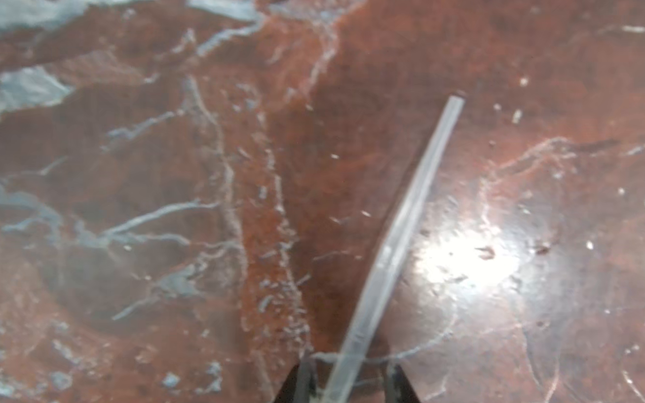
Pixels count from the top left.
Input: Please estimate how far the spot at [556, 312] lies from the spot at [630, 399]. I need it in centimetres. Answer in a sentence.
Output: Going straight from the spot at [556, 312] to the spot at [630, 399] covers 4.5 centimetres.
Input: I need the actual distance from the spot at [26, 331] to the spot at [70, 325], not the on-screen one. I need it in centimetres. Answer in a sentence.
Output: A string stretched from the spot at [26, 331] to the spot at [70, 325] would measure 1.2 centimetres.
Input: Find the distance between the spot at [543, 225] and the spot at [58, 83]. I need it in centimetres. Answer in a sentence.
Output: distance from the spot at [543, 225] to the spot at [58, 83] is roughly 12.2 centimetres
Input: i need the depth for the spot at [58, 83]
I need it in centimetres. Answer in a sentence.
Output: The camera is separated from the spot at [58, 83] by 7.7 centimetres.
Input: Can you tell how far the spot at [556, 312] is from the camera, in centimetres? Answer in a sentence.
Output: The distance between the camera and the spot at [556, 312] comes out to 9.1 centimetres.
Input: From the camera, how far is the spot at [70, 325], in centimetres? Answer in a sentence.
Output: The camera sees the spot at [70, 325] at a depth of 9.4 centimetres.
